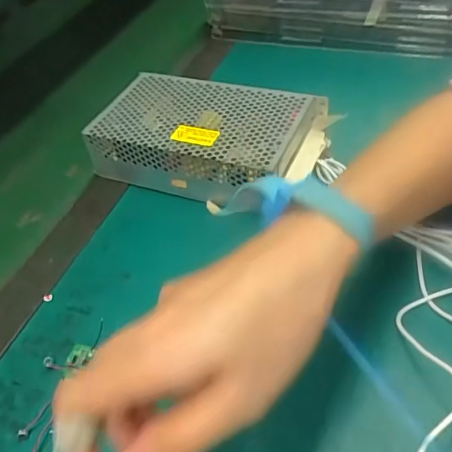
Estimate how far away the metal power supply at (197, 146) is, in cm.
42.8
